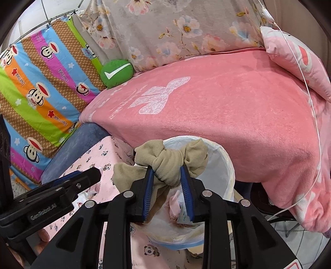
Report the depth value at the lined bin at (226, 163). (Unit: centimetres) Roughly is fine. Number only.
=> 23
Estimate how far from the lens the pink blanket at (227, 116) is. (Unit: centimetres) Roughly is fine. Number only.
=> 27
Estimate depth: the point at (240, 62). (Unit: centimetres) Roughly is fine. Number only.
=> 43
